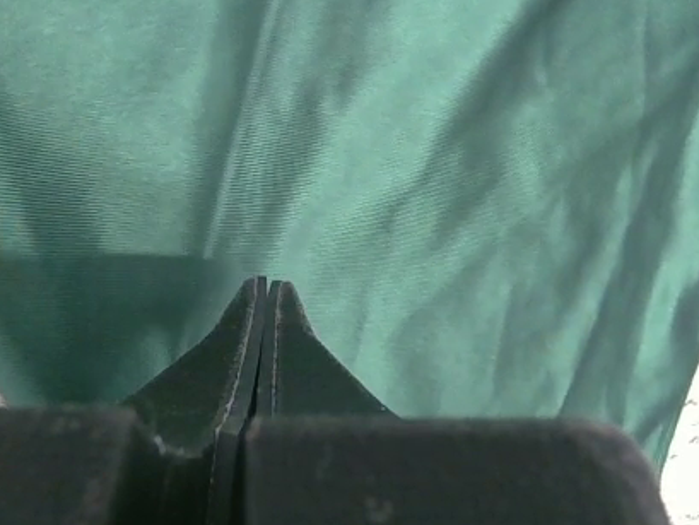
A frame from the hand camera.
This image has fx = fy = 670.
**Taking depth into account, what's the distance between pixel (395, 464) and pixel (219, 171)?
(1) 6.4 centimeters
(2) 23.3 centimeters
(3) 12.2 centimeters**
3

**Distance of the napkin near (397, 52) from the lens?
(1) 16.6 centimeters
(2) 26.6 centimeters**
1

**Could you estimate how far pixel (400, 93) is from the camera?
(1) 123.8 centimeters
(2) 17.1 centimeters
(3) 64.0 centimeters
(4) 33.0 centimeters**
2

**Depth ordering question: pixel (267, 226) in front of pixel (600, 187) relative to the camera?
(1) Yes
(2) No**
1

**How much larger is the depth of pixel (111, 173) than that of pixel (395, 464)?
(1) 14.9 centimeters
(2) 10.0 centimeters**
2

